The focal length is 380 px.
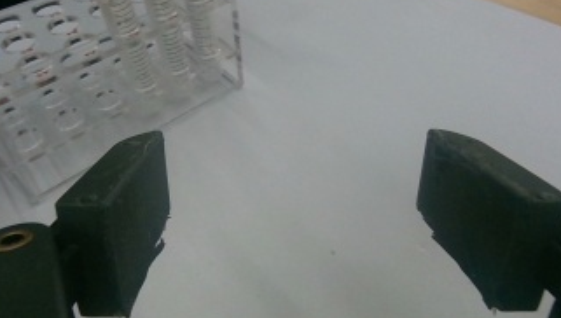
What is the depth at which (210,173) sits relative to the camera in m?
0.224

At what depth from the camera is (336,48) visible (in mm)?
302

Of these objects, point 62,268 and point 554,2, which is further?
point 554,2

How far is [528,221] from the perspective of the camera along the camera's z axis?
70 mm

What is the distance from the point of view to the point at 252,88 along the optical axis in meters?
0.272

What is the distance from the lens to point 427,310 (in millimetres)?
174

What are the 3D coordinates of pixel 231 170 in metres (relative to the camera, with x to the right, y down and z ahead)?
(-0.029, 0.007, 0.225)

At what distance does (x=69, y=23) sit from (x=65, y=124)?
0.184 feet

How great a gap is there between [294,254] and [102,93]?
0.138 meters

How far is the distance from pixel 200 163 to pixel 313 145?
7.0 centimetres

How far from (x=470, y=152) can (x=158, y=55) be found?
0.607 ft

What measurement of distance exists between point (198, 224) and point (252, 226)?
0.029 meters

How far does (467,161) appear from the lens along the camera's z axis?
0.084 metres

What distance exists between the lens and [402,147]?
236mm

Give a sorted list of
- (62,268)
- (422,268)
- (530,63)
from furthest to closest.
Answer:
1. (530,63)
2. (422,268)
3. (62,268)

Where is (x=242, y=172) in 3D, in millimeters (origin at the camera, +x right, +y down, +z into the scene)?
(-23, 8, 225)

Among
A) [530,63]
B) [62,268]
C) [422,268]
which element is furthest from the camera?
[530,63]

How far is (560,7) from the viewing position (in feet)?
1.225

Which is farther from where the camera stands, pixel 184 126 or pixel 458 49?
pixel 458 49

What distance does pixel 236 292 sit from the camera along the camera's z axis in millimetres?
179

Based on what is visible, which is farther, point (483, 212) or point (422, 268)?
point (422, 268)

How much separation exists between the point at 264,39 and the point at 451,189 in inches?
9.83

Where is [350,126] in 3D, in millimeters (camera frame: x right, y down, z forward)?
(45, -21, 248)
